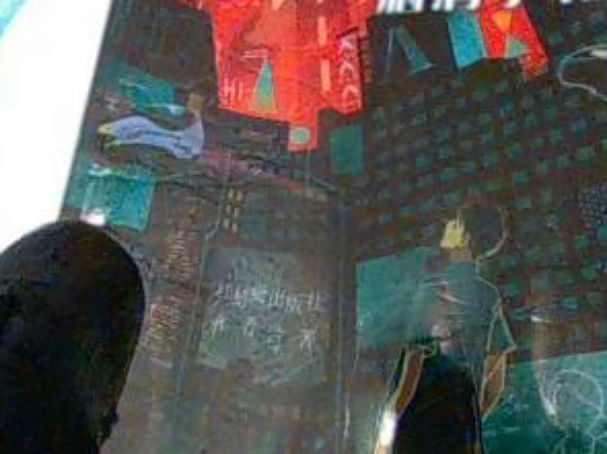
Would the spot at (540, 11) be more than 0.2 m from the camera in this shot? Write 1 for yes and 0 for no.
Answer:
0
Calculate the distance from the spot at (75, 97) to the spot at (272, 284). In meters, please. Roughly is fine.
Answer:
About 0.07 m.
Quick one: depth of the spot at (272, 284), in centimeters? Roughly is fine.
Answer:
About 14 cm.
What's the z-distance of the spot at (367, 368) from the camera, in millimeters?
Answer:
About 125 mm.
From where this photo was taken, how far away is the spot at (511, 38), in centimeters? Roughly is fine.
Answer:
About 12 cm.
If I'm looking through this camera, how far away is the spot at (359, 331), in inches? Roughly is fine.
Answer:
About 5 in.
